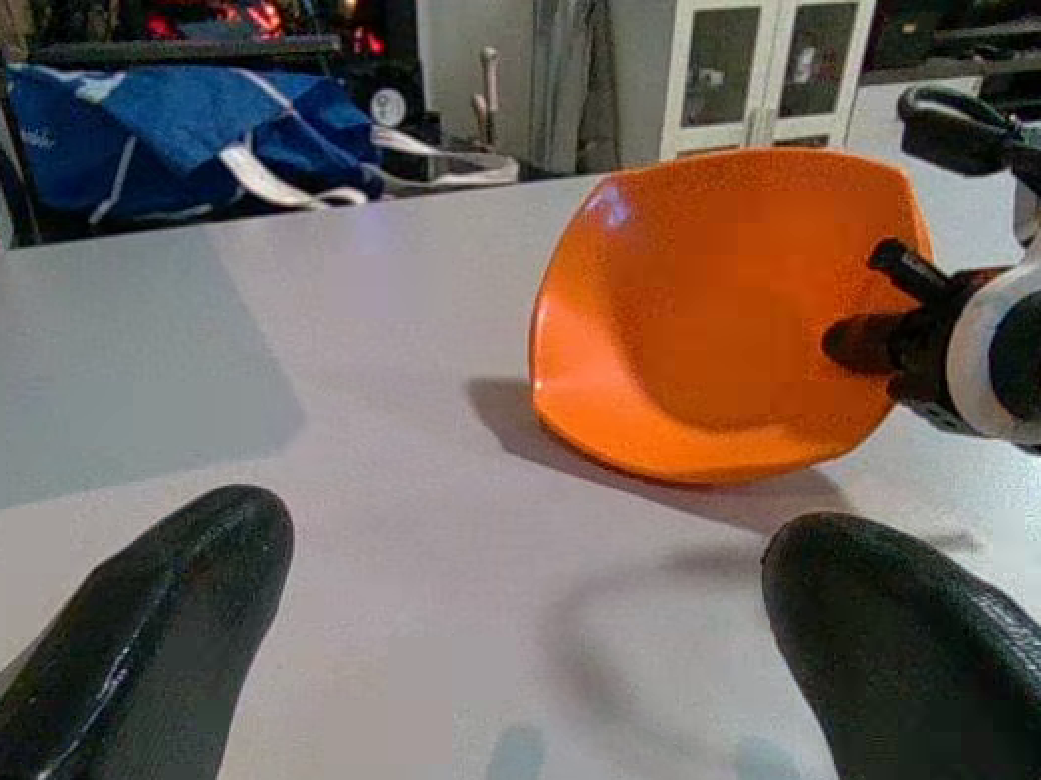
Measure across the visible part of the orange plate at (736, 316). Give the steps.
Physical span: about 16.1 cm
Edges: (534, 316), (850, 316)
Span in the image = 850 - 534 = 316 px
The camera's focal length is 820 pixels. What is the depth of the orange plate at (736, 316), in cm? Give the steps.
Depth = focal length * physical span / span in the image = 820 * 16.1 / 316 = 41.8 cm
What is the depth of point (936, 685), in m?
0.074
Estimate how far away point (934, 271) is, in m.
0.334
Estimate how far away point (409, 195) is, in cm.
92.0
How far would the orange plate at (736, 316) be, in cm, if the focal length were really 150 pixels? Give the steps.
Depth = focal length * physical span / span in the image = 150 * 16.1 / 316 = 7.6 cm
